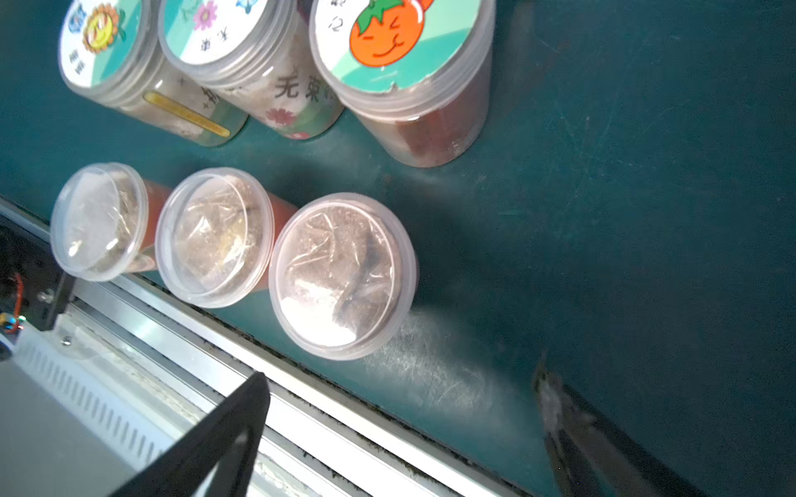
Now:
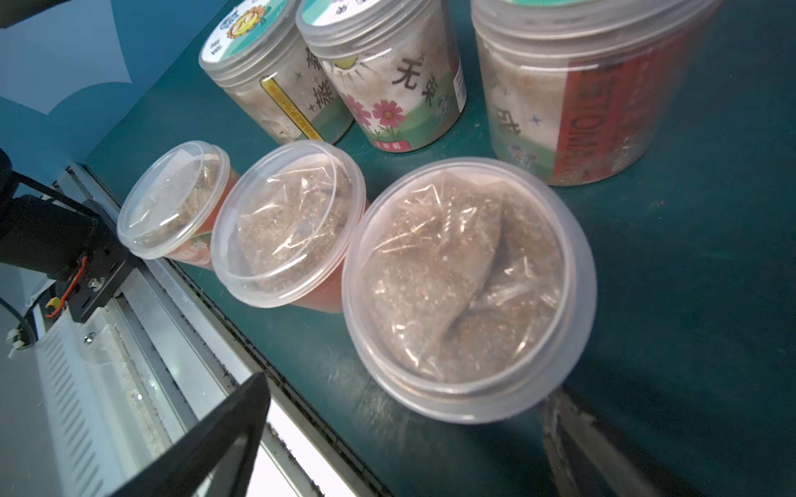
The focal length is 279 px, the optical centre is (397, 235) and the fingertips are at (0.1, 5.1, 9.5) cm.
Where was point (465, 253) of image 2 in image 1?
[344, 266]
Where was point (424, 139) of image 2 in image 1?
[321, 127]
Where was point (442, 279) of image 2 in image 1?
[330, 283]
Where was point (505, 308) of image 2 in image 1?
[368, 296]
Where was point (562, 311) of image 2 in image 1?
[396, 296]
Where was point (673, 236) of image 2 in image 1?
[488, 202]
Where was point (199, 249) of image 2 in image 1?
[143, 261]
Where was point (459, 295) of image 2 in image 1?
[341, 295]
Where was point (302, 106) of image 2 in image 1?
[195, 107]
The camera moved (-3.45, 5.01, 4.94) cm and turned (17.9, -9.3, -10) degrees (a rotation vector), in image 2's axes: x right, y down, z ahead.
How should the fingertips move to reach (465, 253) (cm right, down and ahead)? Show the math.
Match in image 1: (344, 266)
Lens distortion: small
With the camera's turn undone = (344, 266) rotated by (-17.9, 9.3, 10) degrees = (375, 352)
Parallax in y = 352 - 253 = 99 px
Pixels from centre = 352 - 235 = 117 px
Depth = (focal length * move down - pixels from centre * move ahead) / parallax = (279 * 5.01 - 117 * 4.94) / 99 = (1397.79 - 577.98) / 99 = 819.81 / 99 = 8.3 cm
Right of the camera = (x - centre x) * depth / focal length = (465 - 397) * 8.3 / 279 = 2.0 cm
Down from the camera = (y - centre y) * depth / focal length = (253 - 235) * 8.3 / 279 = 0.5 cm
Offset = (right, down, depth) - fingertips = (2.0, 0.5, 8.3) - (0.1, 5.1, 9.5) = (1.9, -4.6, -1.2) cm
Would the fingertips close on that exact spot? no
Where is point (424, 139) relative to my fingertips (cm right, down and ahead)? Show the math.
Match in image 1: (321, 127)
Lens distortion: small
With the camera's turn undone = (321, 127) rotated by (-17.9, 9.3, 10) degrees = (382, 214)
Parallax in y = 214 - 139 = 75 px
Pixels from centre = 214 - 235 = -21 px
Depth = (focal length * move down - pixels from centre * move ahead) / parallax = (279 * 5.01 - (-21) * 4.94) / 75 = (1397.79 - (-103.74)) / 75 = 1501.53 / 75 = 20.0 cm
Right of the camera ~ 1.9 cm
Down from the camera ~ -6.4 cm
Offset = (right, down, depth) - fingertips = (1.9, -6.4, 20.0) - (0.1, 5.1, 9.5) = (1.8, -11.5, 10.5) cm
Would the fingertips close on that exact spot? no
